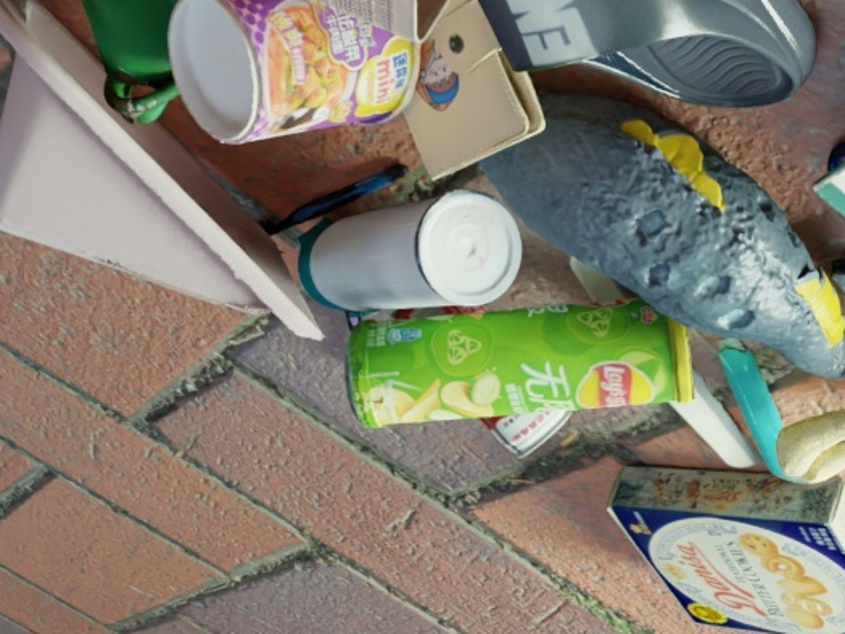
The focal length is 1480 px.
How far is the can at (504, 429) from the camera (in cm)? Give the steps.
Edge pixels: (401, 310), (528, 455)
Physical size across the line of sight ≈ 13.3 cm
Size in pixels = √((528 − 401)² + (455 − 310)²) = 193 px
Depth = focal length × physical size / size in pixels = 1480 × 13.3 / 193 = 102.0 cm
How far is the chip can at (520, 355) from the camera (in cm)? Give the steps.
Edge pixels: (348, 377), (690, 351)
Physical size across the line of sight ≈ 22.0 cm
Size in pixels = √((690 − 348)² + (377 − 351)²) = 343 px
Depth = focal length × physical size / size in pixels = 1480 × 22.0 / 343 = 94.9 cm
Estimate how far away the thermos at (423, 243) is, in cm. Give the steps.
Edge pixels: (298, 254), (522, 246)
Physical size across the line of sight ≈ 14.3 cm
Size in pixels = √((522 − 298)² + (254 − 246)²) = 224 px
Depth = focal length × physical size / size in pixels = 1480 × 14.3 / 224 = 94.5 cm
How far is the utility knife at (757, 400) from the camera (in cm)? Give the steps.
Edge pixels: (727, 339), (787, 477)
Physical size across the line of sight ≈ 10.3 cm
Size in pixels = √((787 − 727)² + (477 − 339)²) = 150 px
Depth = focal length × physical size / size in pixels = 1480 × 10.3 / 150 = 101.6 cm
